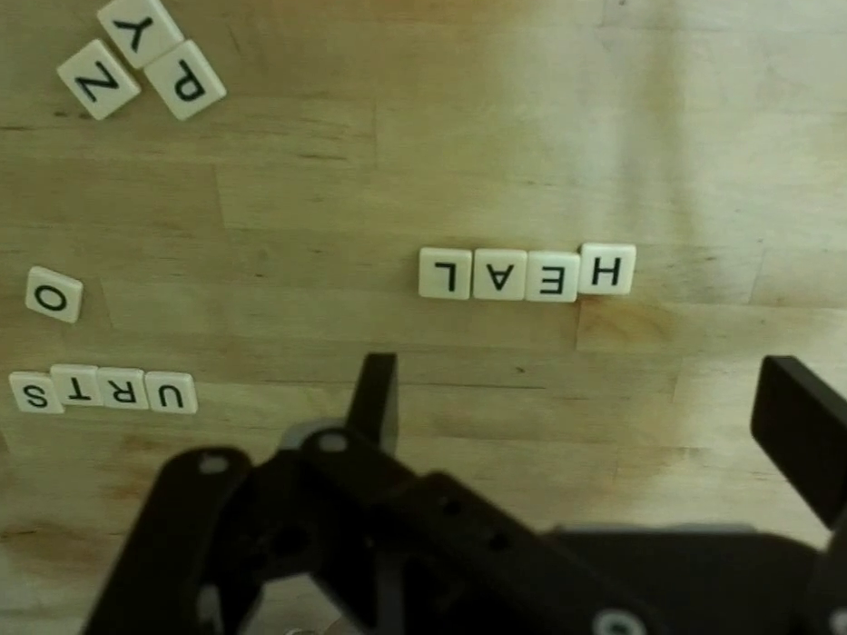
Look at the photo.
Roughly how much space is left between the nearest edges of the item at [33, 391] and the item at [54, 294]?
1.3 inches.
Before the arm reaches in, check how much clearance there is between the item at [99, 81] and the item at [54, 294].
2.6 inches.
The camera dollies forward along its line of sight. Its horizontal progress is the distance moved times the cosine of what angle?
58 deg.
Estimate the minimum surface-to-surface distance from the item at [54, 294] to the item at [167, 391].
1.3 inches.
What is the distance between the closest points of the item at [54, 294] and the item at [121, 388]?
1.0 inches.
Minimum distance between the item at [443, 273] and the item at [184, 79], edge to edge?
3.2 inches.
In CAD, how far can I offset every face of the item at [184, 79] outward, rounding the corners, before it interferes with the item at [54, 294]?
3.2 inches.
